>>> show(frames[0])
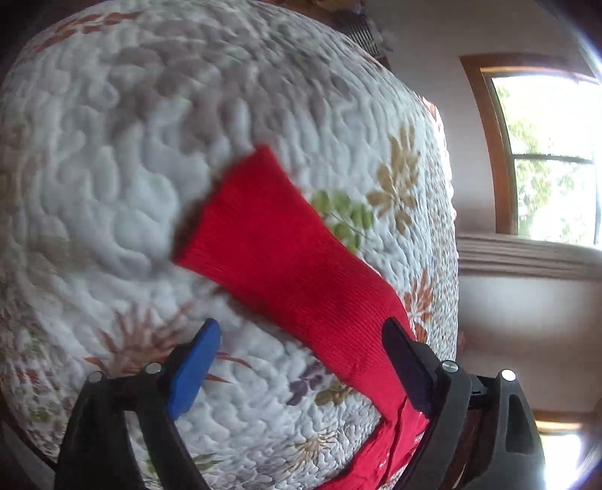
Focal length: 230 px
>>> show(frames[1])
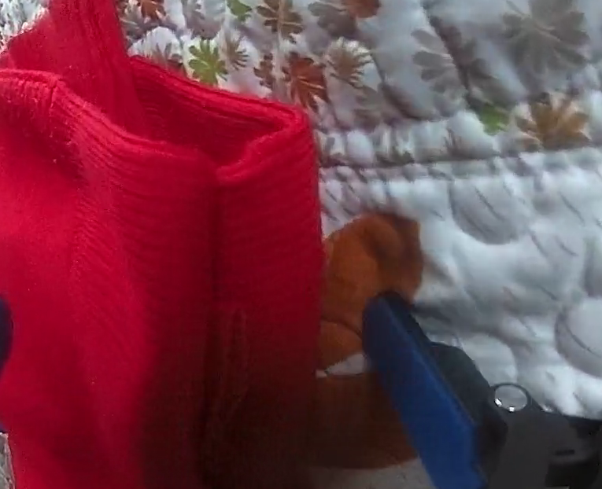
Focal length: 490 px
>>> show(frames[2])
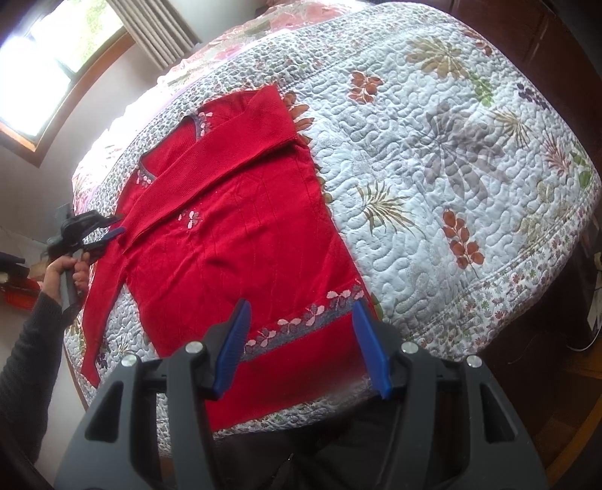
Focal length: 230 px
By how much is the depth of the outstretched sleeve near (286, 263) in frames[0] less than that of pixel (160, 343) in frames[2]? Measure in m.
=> 0.187
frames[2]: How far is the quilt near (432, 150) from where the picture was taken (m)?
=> 0.311
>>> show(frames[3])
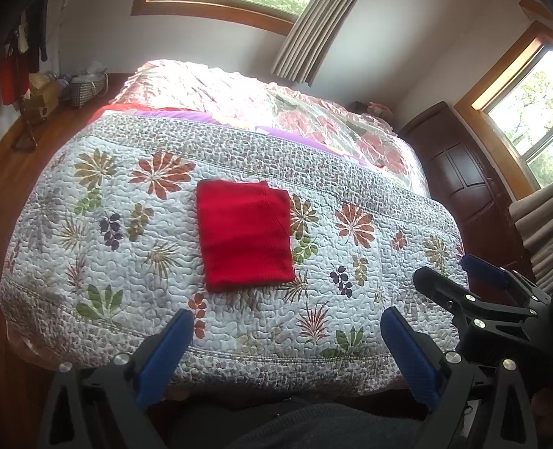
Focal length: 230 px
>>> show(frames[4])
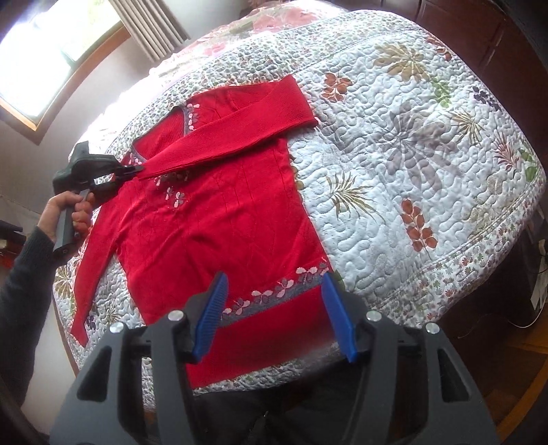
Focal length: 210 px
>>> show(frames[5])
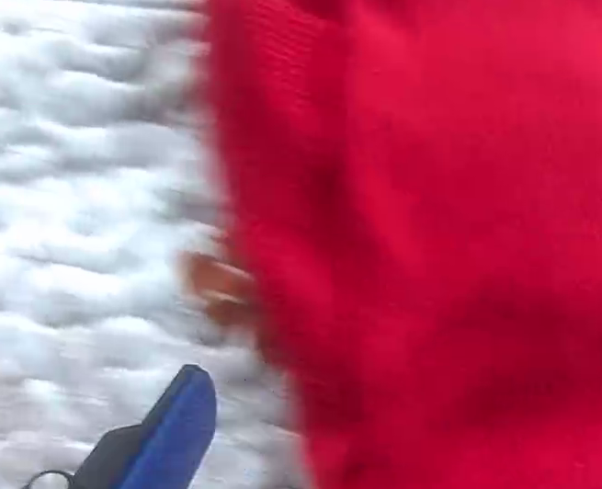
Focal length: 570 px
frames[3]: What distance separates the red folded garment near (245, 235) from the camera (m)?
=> 0.544
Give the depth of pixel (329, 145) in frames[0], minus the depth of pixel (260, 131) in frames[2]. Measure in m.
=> -0.198
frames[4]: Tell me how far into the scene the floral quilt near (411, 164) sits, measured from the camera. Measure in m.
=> 0.309
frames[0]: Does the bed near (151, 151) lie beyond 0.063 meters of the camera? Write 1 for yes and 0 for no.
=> 1
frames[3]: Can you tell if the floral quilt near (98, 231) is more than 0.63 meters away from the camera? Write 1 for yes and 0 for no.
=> 0
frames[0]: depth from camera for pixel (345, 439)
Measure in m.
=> 0.263
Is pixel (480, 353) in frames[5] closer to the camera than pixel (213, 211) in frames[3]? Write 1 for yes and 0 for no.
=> 1
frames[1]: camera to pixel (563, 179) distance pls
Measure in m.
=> 0.089
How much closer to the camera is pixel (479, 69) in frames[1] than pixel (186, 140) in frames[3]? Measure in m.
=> 0.544
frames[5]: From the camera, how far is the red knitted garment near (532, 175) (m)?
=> 0.203
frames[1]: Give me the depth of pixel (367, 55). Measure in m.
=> 0.107
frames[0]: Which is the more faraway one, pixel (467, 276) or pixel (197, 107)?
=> pixel (467, 276)
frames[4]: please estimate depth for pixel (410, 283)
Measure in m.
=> 0.295
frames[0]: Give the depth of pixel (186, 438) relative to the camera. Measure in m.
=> 0.119
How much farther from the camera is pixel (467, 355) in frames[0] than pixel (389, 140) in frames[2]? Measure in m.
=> 1.393
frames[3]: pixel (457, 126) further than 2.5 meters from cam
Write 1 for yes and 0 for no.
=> 0
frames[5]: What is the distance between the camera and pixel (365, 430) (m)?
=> 0.180
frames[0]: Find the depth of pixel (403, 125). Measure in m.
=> 0.222
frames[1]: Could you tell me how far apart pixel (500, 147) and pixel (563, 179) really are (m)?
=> 0.016
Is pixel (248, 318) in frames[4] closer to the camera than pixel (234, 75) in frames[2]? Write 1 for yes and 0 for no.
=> 1
